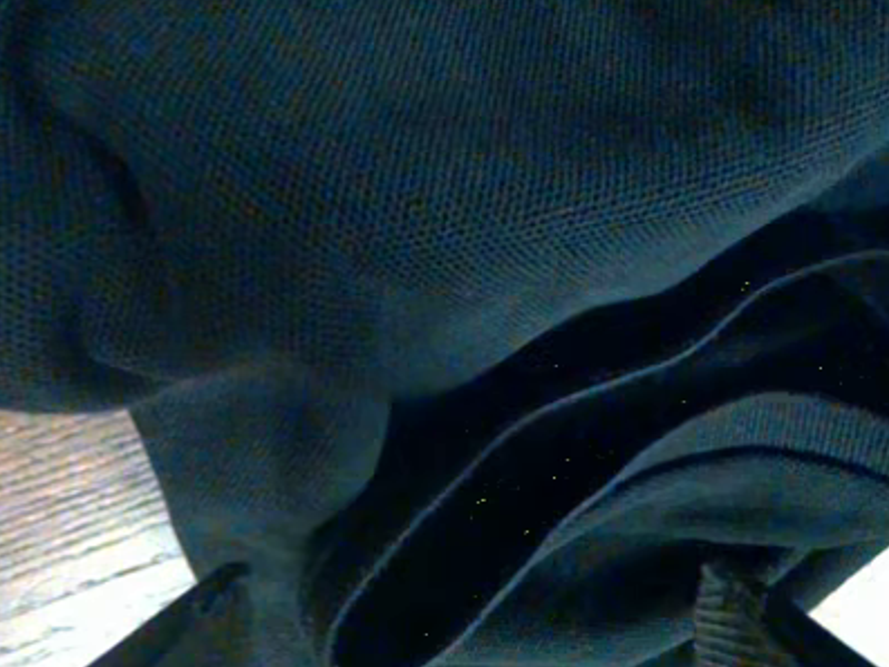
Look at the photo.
The forward distance from the fingertips along the gripper's axis to the garment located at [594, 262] is 1 cm.
Aiming the tool tip at the garment without moving forward requires 1 cm to the right and 4 cm up.
